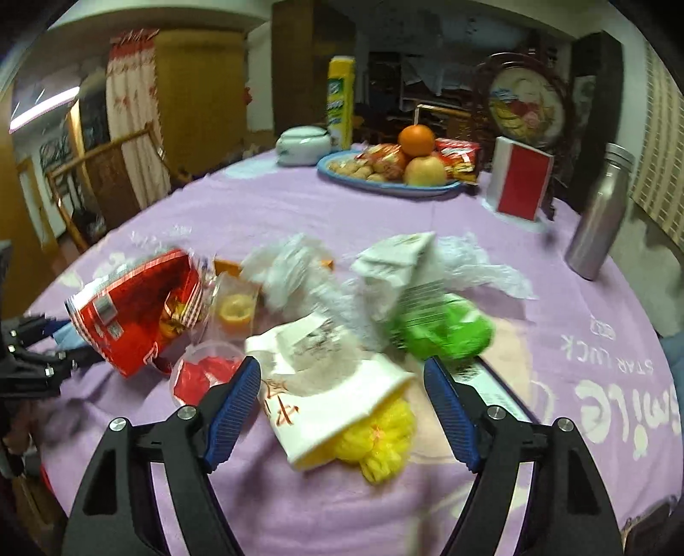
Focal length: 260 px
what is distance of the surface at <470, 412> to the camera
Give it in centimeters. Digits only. 7.5
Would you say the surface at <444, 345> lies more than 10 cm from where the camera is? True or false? True
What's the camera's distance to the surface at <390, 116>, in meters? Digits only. 3.208
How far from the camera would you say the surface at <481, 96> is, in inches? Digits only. 15.2
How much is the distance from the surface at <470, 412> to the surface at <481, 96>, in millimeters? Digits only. 608
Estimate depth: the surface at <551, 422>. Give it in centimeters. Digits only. 13.7
